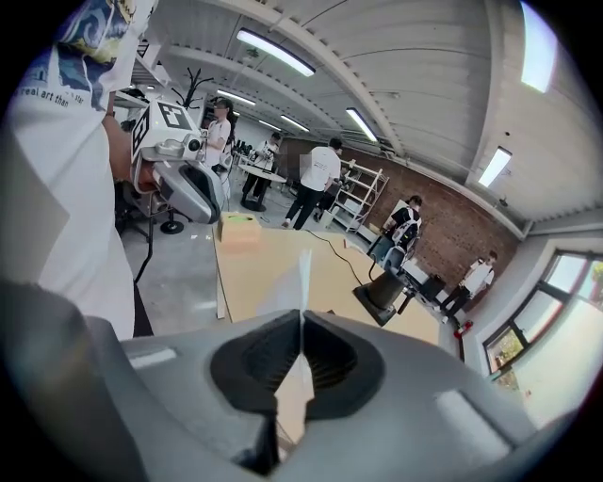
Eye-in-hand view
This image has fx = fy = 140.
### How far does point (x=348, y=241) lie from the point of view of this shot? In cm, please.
109.4 cm

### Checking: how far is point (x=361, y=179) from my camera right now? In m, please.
4.062 m

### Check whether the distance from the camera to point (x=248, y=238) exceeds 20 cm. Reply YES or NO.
YES

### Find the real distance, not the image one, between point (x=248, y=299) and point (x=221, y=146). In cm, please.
167.3 cm

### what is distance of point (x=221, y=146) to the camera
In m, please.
1.265 m

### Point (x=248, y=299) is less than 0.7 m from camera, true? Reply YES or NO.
YES

